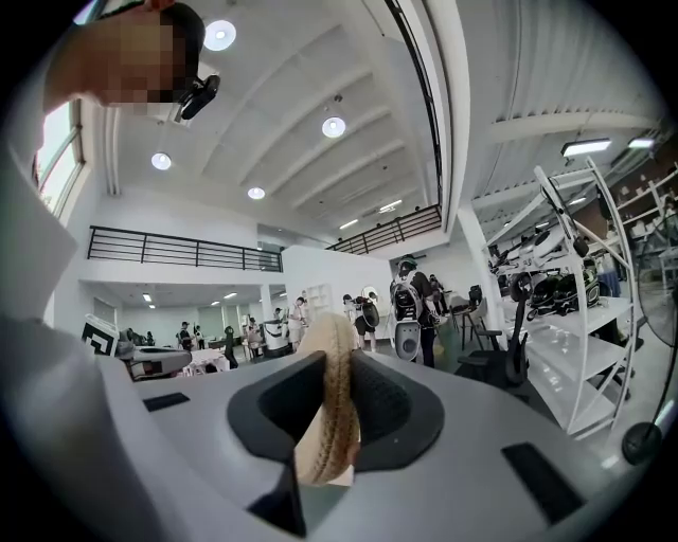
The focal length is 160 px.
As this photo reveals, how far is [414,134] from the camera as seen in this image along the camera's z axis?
3.41 metres

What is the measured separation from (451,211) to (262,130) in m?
5.41

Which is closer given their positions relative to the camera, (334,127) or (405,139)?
(334,127)

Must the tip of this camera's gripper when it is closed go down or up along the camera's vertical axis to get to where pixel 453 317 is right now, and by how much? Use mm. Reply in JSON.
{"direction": "down", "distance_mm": 978}

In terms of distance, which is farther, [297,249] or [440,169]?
[297,249]

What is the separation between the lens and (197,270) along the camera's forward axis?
11.863ft

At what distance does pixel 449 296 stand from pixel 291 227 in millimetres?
7126

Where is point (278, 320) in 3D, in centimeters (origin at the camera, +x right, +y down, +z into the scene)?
(-186.2, 141.3, 452.9)

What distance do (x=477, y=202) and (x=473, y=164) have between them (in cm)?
170.7

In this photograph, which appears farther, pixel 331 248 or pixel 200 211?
pixel 331 248

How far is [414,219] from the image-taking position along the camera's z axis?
16.843ft

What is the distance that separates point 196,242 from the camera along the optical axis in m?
3.77

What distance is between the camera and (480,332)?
48.78 inches

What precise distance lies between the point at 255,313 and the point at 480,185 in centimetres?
1075.1

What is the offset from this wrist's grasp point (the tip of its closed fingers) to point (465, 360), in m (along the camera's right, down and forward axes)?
(0.923, 0.588, 0.808)

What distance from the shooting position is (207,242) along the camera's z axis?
400.7 cm

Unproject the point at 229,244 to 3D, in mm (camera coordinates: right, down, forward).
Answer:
(-3717, -974, 4722)

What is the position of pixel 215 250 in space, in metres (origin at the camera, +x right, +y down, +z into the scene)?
(-3.819, -0.696, 4.179)

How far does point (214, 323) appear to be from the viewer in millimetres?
7123

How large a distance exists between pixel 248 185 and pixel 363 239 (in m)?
5.06

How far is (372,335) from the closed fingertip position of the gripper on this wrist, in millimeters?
3222

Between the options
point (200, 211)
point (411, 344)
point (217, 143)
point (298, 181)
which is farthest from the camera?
point (298, 181)

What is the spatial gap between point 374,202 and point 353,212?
1264 mm

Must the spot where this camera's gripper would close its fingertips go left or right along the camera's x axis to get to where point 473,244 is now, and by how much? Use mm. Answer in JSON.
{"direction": "right", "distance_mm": 2202}

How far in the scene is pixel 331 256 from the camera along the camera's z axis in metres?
4.85

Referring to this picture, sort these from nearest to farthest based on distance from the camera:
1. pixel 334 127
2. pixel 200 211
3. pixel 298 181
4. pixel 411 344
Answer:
1. pixel 411 344
2. pixel 334 127
3. pixel 200 211
4. pixel 298 181

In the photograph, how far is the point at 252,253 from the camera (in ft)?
17.44
